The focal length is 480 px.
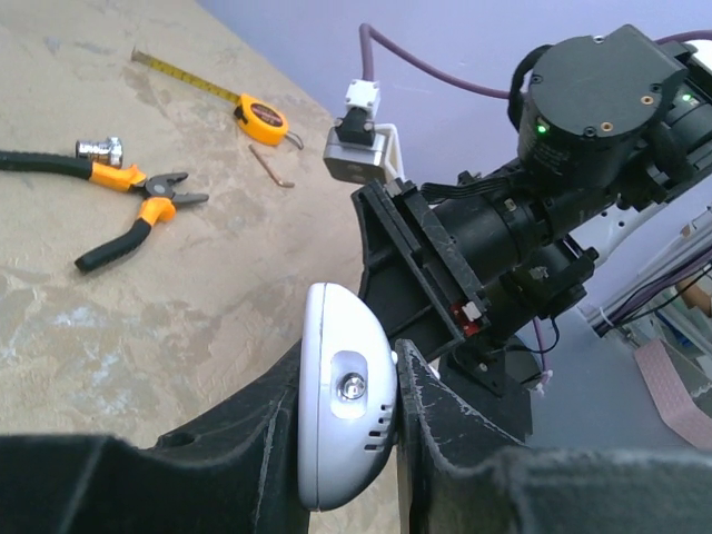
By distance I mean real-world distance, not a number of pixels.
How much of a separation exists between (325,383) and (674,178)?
0.858ft

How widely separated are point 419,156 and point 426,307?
0.564 meters

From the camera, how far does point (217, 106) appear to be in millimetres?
534

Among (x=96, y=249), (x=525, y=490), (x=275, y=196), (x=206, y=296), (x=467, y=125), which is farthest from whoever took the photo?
(x=467, y=125)

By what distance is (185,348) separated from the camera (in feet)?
0.999

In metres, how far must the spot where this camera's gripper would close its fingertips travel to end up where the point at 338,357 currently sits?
0.055

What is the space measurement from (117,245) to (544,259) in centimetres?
36.5

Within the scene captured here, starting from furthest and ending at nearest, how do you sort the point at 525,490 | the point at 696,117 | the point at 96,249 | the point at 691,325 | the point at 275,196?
the point at 691,325 > the point at 275,196 > the point at 96,249 > the point at 696,117 > the point at 525,490

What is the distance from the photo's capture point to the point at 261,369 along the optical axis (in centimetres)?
32.8

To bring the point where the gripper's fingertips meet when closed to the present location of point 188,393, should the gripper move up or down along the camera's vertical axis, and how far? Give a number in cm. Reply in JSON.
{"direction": "down", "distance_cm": 4.9}

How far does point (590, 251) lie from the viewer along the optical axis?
442 millimetres

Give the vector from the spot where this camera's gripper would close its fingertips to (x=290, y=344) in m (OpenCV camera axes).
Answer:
(-0.049, 0.032, 0.211)

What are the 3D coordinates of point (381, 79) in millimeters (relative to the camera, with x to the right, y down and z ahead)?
(40, -290, 739)

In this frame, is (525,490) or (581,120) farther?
(581,120)

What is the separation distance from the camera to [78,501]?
32 millimetres

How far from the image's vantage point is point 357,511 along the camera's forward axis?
0.973ft

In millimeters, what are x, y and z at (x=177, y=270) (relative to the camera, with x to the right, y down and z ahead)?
(-125, 3, 344)

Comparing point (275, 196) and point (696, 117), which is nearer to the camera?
point (696, 117)

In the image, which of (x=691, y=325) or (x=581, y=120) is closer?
(x=581, y=120)

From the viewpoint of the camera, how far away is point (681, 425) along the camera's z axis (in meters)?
0.678

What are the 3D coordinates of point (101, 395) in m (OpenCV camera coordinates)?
(-0.132, 0.067, 0.256)

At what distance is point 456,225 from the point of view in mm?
268

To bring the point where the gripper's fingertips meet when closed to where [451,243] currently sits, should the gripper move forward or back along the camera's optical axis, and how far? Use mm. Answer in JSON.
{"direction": "forward", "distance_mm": 109}

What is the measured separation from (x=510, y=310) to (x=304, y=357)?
448mm

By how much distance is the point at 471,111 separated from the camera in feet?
2.380
